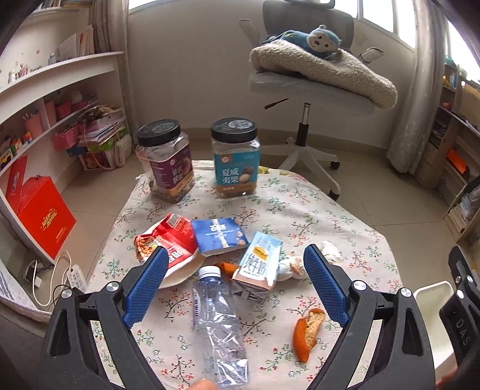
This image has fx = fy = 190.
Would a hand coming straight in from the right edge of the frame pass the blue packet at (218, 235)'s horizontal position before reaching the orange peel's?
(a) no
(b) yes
(a) no
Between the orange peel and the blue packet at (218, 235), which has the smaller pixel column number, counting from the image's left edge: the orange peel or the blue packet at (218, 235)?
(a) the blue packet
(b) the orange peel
(a) the blue packet
